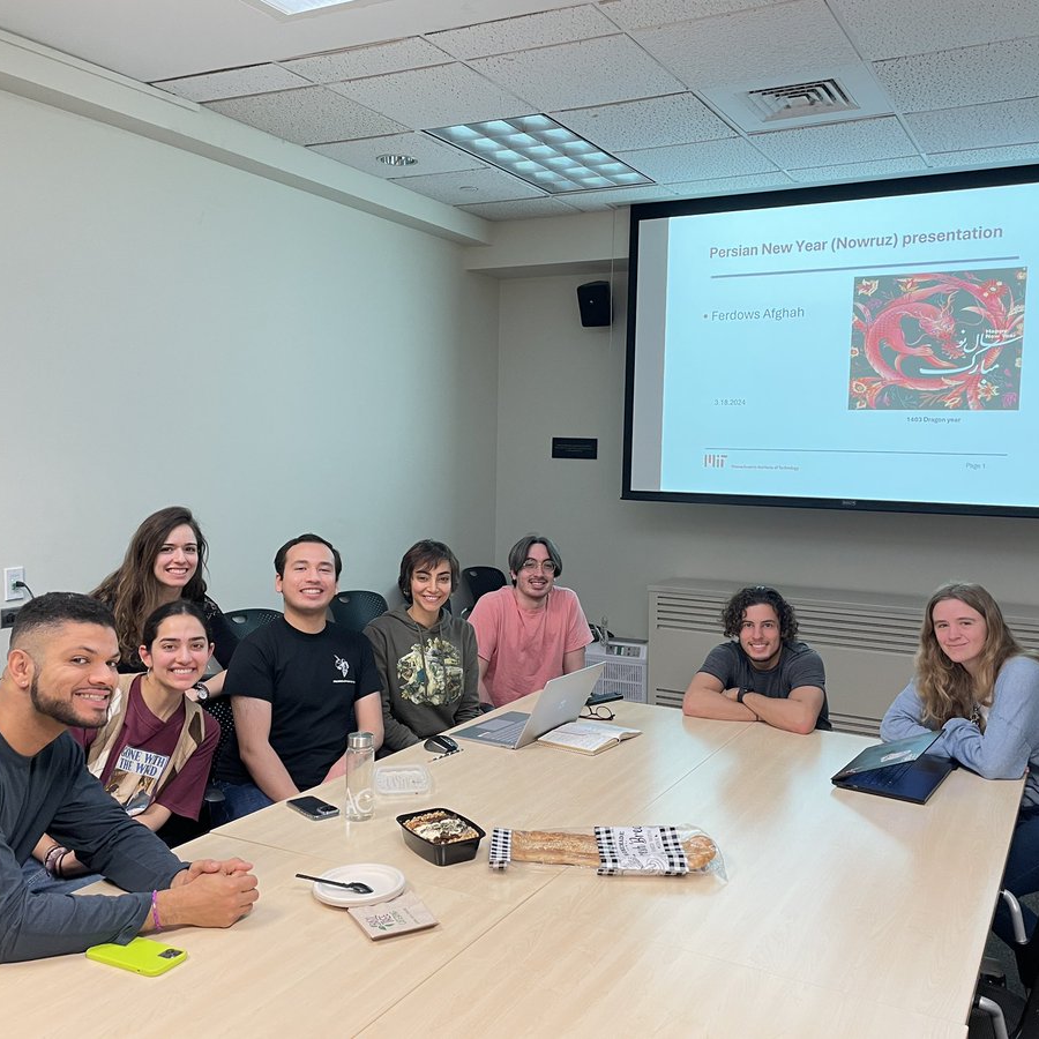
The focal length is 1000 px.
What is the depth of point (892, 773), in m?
2.65
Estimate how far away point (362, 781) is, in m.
2.30
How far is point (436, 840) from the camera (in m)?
2.06
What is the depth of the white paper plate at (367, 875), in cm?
190.9
